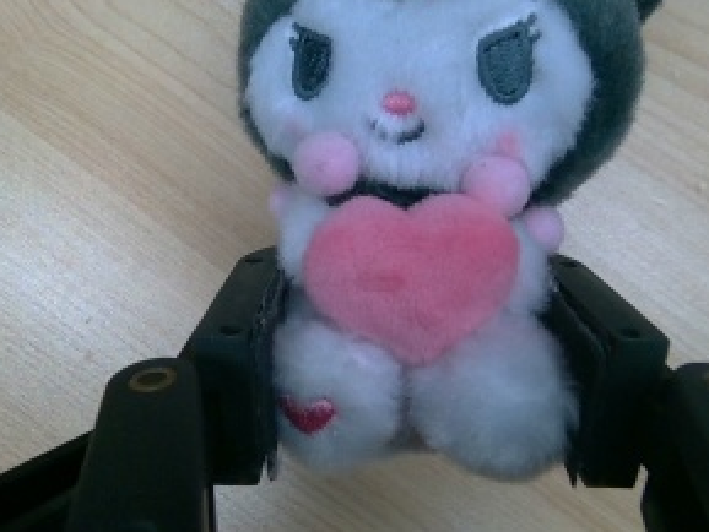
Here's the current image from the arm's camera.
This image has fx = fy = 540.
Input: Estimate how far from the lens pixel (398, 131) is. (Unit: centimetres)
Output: It's roughly 6.9 centimetres from the lens.
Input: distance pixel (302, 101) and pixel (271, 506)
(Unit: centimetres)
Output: Approximately 11.2 centimetres.
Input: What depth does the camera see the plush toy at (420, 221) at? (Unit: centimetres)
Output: The camera is 6.5 centimetres from the plush toy at (420, 221).
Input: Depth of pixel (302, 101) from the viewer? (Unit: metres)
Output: Looks like 0.074 metres.
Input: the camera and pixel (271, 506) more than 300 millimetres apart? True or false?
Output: False
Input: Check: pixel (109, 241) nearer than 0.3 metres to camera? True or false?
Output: True
